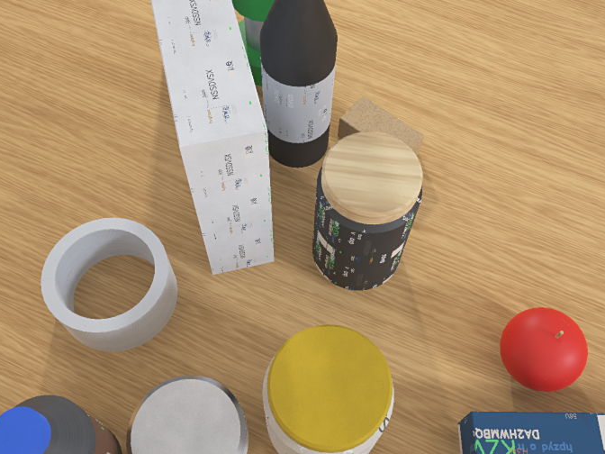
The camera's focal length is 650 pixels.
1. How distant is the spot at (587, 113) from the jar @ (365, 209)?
Approx. 33.5 cm.
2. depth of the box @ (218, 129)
Approx. 39.1 cm.
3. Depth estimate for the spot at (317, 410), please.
Approx. 40.0 cm.
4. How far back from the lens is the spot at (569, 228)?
Approx. 58.0 cm.
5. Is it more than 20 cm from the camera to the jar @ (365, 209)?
Yes.
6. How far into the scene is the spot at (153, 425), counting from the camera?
Approx. 46.0 cm.
